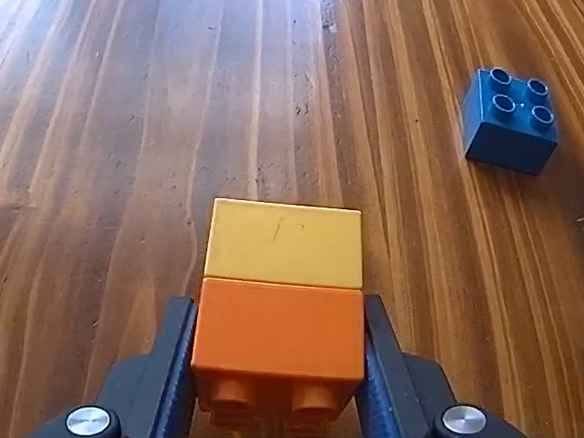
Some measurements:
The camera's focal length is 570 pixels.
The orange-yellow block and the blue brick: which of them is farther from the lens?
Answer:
The blue brick.
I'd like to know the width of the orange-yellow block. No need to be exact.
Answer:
0.03 meters.
